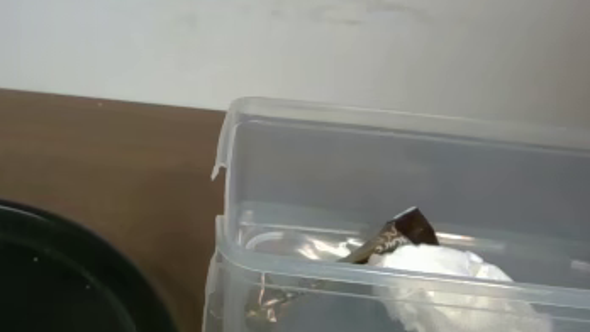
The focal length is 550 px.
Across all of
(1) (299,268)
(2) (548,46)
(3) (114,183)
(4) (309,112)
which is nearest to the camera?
(1) (299,268)

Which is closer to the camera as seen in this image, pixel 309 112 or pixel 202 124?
pixel 309 112

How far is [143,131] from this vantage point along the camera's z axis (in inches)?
21.75

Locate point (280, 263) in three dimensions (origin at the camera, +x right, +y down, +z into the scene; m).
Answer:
(-0.007, 0.041, 0.231)

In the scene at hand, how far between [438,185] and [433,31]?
0.759 ft

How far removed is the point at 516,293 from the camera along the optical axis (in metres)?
0.240

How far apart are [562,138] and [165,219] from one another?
296 millimetres

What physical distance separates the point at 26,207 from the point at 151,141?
0.183 meters

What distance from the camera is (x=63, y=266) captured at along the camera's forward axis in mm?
348

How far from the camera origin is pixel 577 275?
0.438 meters

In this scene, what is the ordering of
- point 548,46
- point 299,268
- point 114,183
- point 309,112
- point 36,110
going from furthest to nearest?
point 548,46, point 36,110, point 114,183, point 309,112, point 299,268

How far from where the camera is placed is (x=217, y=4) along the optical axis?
1.876ft

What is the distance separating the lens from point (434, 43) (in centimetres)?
60.5

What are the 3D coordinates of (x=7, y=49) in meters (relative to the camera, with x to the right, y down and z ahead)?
(-0.323, -0.132, 0.580)

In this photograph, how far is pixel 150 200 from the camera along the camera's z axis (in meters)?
0.441

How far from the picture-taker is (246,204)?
43.0 centimetres

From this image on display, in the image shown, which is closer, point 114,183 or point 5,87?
point 114,183

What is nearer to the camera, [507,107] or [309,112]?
[309,112]

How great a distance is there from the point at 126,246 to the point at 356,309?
20.6 centimetres

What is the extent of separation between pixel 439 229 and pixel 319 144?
0.412ft

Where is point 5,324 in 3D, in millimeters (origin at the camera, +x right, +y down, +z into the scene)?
(-168, 93, 298)

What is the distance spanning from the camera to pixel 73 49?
0.584 meters

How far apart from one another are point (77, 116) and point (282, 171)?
271mm
